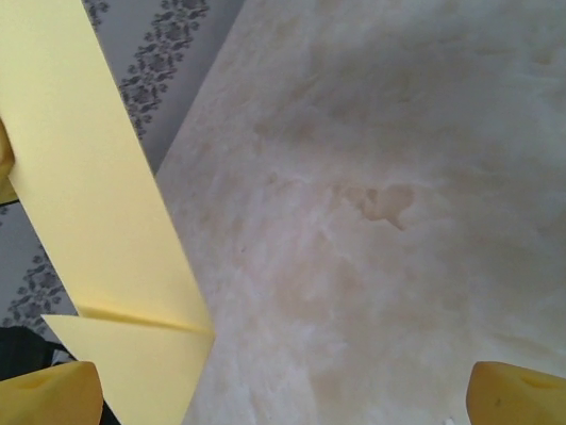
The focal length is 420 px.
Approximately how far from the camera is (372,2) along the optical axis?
0.370 metres

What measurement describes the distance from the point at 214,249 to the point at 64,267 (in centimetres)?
26.6

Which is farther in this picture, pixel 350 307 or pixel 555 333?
pixel 350 307

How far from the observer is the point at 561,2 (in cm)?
21.9

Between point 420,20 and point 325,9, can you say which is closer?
point 420,20

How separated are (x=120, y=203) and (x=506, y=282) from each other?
0.533 ft

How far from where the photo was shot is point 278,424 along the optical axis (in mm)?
254

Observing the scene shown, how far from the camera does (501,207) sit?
0.199 meters

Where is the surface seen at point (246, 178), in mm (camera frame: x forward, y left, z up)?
(425, 37, 34)

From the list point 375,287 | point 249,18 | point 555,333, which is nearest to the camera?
point 555,333

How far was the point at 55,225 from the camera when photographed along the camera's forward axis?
0.140 meters

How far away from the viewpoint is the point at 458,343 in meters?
0.188

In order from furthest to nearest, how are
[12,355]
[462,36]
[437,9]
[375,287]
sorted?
[12,355], [437,9], [462,36], [375,287]

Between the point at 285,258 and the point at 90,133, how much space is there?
231 mm

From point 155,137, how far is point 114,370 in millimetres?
632

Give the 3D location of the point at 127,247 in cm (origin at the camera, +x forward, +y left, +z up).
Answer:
(11.3, 4.2, -1.0)

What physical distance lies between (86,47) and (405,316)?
188 millimetres

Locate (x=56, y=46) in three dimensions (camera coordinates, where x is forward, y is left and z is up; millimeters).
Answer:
(92, 50, 37)

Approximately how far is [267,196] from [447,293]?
8.10 inches

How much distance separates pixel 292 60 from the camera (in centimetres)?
45.4

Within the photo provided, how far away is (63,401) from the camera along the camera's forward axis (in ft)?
0.257

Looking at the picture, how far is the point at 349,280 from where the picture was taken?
0.257m

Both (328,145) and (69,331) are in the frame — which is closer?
(69,331)
